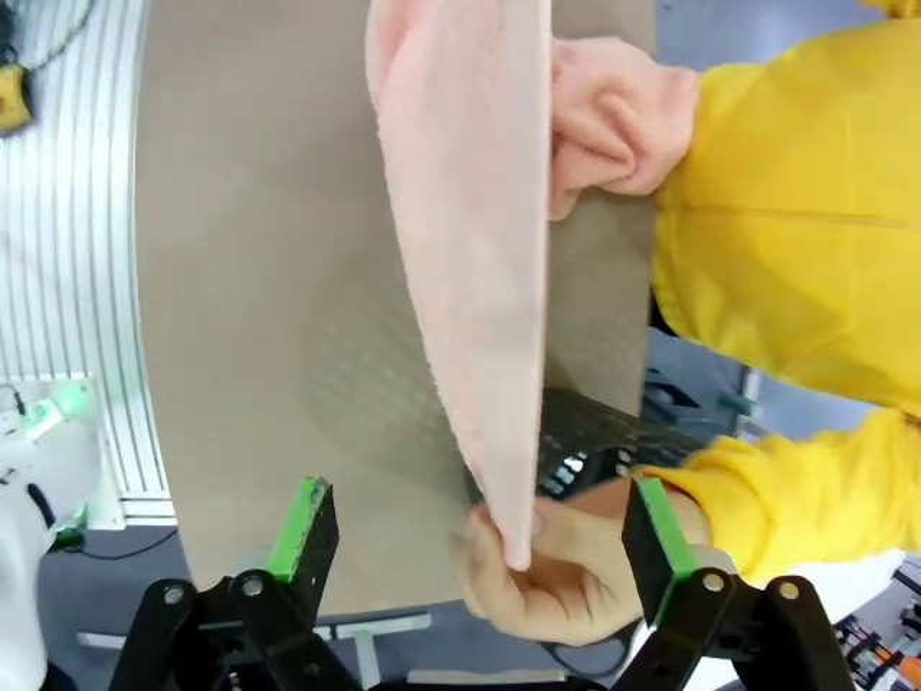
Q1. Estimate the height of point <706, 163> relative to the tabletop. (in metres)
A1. 0.091 m.

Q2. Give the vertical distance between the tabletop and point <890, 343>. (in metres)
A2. 0.317 m.

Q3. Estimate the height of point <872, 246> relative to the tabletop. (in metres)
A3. 0.295 m.

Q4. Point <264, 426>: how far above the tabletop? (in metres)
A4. 0.000 m.

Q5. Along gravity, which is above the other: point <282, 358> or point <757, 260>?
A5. Point <757, 260>.

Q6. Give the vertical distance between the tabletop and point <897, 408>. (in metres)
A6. 0.322 m.

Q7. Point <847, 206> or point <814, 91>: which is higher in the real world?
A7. Point <847, 206>.

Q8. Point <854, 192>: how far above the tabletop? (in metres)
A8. 0.274 m.

